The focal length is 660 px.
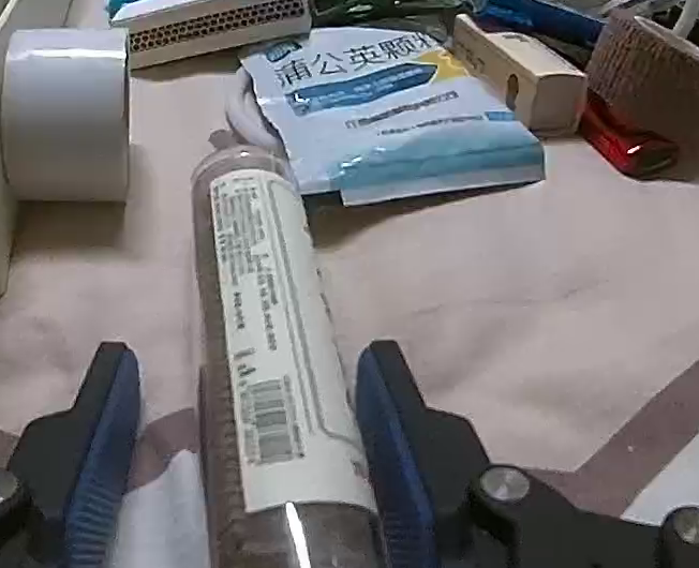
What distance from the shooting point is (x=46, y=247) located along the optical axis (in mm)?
140

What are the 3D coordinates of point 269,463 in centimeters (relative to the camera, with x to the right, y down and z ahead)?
(-1.0, 2.4, 8.7)

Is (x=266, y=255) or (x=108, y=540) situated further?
(x=266, y=255)

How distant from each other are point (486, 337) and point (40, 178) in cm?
10.2

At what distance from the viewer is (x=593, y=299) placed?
0.450 feet

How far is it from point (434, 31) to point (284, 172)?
3.98 inches

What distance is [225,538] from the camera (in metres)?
0.08

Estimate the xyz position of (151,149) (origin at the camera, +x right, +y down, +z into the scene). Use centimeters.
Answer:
(-5.4, -3.6, 17.2)

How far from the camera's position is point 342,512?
0.273 ft

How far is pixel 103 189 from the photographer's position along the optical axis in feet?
0.47

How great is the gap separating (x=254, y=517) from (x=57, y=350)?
0.06 m

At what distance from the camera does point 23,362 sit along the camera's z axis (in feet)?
0.38

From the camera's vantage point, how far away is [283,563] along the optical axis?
0.08m

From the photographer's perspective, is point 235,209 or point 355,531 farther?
point 235,209

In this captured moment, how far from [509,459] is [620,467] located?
21 millimetres

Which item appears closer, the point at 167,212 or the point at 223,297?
the point at 223,297

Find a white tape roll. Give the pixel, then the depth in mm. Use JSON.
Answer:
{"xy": [65, 114], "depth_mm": 129}

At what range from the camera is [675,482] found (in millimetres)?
104

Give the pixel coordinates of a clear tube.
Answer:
(271,317)
